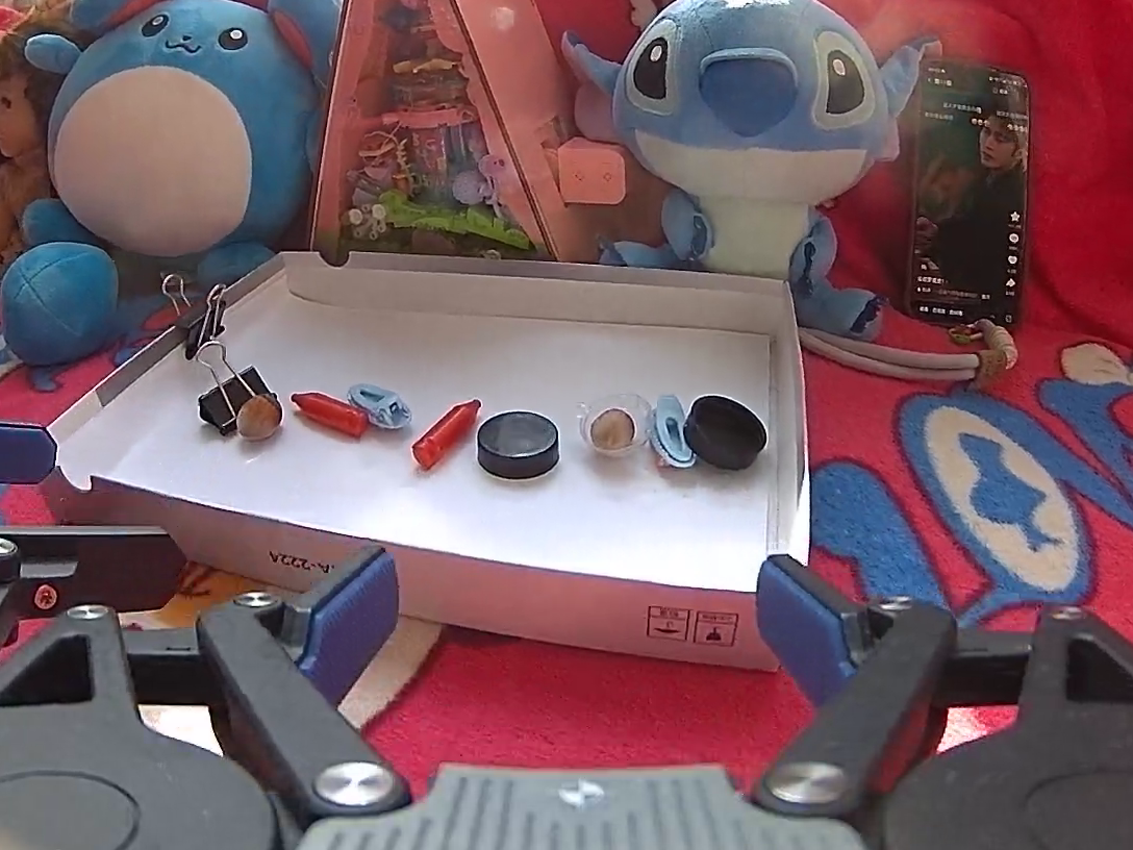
distance camera the phone
Tell me briefly.
The phone appears at a camera distance of 16.8 inches.
Which is farther out, the shallow white box or the black cap located at x=515, y=441? Use a full sentence.
Of the two, the shallow white box and the black cap located at x=515, y=441, the farther is the black cap.
What's the grasp width for the black cap located at x=515, y=441? Use a full sentence.
The breadth of the black cap located at x=515, y=441 is about 1.3 inches.
